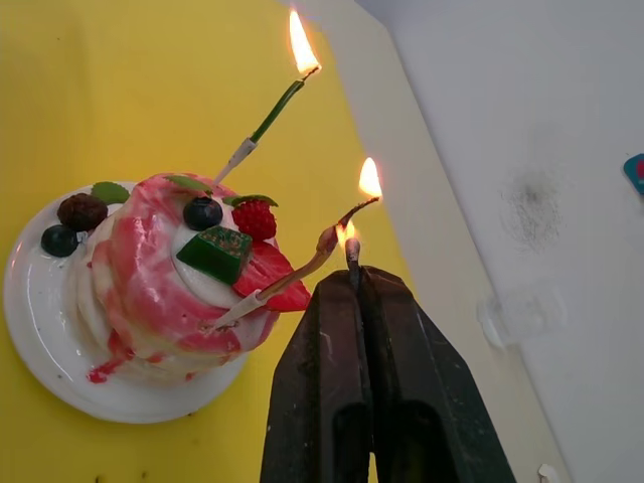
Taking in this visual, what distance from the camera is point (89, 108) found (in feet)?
0.749

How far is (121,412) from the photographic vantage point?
16.2 cm

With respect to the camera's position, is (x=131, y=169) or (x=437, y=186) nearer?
(x=131, y=169)

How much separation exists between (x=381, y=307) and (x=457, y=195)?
687mm

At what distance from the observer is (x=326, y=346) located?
0.067 m

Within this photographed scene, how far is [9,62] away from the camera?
20.5cm

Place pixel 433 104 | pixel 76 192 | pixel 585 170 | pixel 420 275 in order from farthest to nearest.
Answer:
pixel 433 104
pixel 585 170
pixel 420 275
pixel 76 192

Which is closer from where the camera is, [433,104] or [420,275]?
[420,275]

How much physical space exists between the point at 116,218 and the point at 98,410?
7.8 centimetres

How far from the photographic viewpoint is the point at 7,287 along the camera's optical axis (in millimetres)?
155

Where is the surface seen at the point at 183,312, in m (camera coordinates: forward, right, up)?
(0.142, -0.050, -0.026)

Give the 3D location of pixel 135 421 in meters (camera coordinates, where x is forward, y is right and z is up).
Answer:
(0.165, -0.079, -0.076)

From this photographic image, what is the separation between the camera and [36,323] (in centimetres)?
15.4

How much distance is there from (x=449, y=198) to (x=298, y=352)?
64.6 centimetres

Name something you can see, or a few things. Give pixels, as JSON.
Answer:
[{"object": "burning match", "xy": [352, 252]}]

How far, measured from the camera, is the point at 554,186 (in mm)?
609

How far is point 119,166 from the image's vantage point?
225 mm

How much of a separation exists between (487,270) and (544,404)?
0.714 feet
